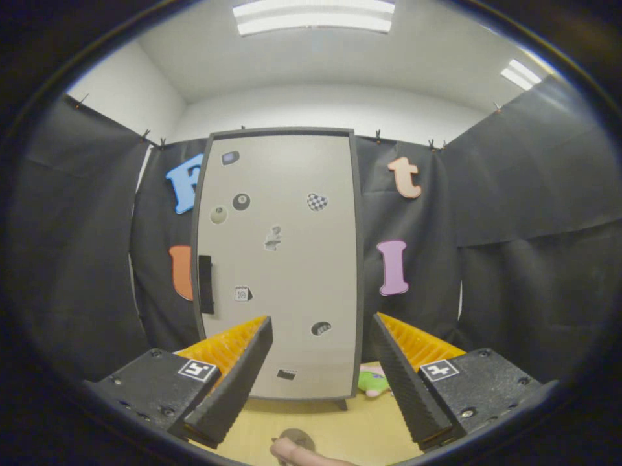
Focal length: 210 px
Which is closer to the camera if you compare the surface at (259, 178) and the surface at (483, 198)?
the surface at (259, 178)
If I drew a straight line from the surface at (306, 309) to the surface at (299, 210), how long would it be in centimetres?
25.7cm
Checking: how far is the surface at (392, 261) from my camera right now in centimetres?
94.8cm
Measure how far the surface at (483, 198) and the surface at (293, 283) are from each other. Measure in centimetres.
88.7cm
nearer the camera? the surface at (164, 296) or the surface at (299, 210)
the surface at (299, 210)
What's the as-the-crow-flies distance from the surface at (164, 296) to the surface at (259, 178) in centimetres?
89.1cm
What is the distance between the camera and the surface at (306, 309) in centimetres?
44.0cm
